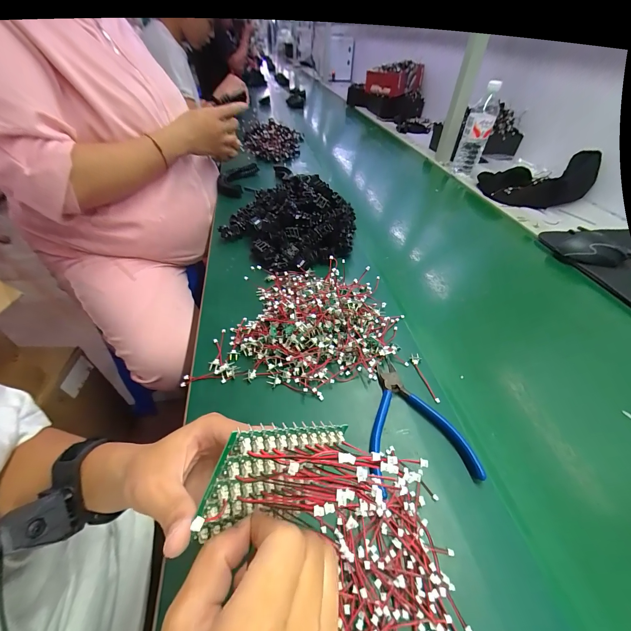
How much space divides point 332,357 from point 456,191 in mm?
890

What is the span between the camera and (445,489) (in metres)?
0.268

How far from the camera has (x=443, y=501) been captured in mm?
261

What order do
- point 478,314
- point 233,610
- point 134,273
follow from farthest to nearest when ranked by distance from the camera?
point 478,314
point 134,273
point 233,610

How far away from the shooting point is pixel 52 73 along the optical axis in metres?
0.448

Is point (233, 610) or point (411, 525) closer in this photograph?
point (233, 610)

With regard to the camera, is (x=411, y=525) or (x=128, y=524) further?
(x=128, y=524)

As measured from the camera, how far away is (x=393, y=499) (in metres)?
0.254

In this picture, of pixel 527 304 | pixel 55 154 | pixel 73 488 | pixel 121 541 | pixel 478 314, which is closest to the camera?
pixel 73 488

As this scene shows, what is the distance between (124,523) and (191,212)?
1.897 feet

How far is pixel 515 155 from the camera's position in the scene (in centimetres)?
106.1

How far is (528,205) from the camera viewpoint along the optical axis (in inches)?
30.14

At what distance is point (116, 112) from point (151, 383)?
0.499 m

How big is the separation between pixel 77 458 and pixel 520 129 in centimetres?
147.5

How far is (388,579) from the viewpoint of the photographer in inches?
8.63

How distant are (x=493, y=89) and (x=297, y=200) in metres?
0.725

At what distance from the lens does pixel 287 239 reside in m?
0.510

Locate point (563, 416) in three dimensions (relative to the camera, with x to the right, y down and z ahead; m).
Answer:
(0.658, 0.267, 0.762)

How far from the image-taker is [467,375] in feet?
2.880

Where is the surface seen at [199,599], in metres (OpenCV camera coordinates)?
(-0.055, 0.135, 0.137)

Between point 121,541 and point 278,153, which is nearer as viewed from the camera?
point 121,541

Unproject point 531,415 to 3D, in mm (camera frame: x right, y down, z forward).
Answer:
(606, 279, 805)

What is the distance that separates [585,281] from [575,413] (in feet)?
1.216
